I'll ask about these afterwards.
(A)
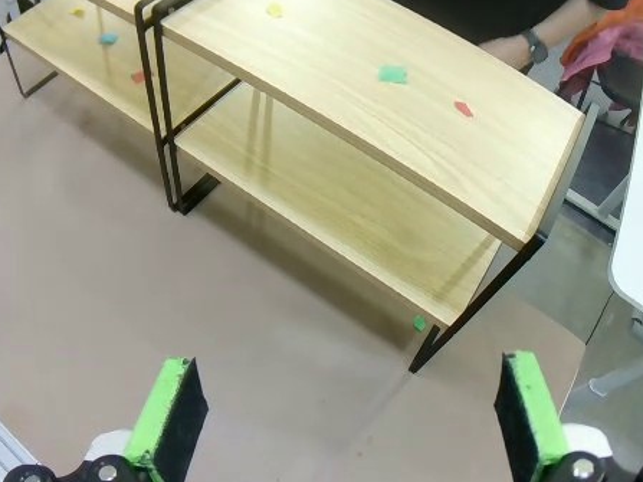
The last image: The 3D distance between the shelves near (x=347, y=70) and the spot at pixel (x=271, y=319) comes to three hundred sixty millimetres.
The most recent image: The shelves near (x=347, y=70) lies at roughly four hundred fifty-five millimetres from the camera.
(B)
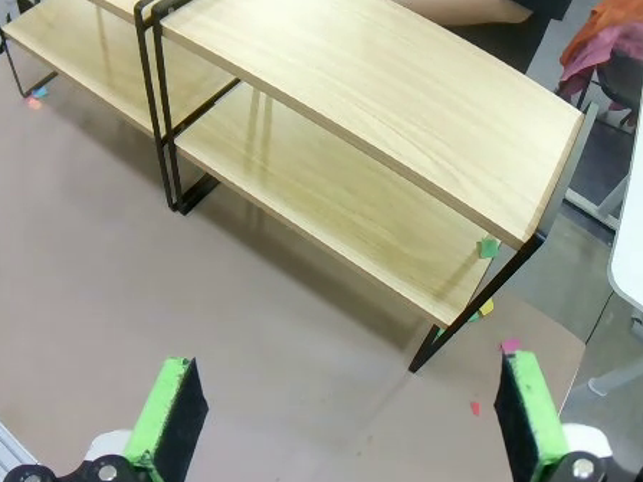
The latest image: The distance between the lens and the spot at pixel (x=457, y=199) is four hundred one millimetres.
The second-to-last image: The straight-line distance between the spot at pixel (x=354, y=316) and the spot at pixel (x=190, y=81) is three hundred ninety-one millimetres.
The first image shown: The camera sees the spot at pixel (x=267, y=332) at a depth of six hundred seventy-seven millimetres.
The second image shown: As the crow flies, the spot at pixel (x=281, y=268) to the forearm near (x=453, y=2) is five hundred twenty-four millimetres.
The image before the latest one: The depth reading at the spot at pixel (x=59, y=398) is five hundred eighty-nine millimetres.
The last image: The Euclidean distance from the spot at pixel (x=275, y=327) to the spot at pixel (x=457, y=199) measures three hundred sixty-one millimetres.
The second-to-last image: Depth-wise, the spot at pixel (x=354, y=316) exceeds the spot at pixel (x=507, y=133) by two hundred sixty millimetres.
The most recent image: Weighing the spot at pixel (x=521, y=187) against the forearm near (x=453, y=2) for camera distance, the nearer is the spot at pixel (x=521, y=187).
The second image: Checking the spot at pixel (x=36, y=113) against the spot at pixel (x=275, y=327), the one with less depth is the spot at pixel (x=275, y=327).
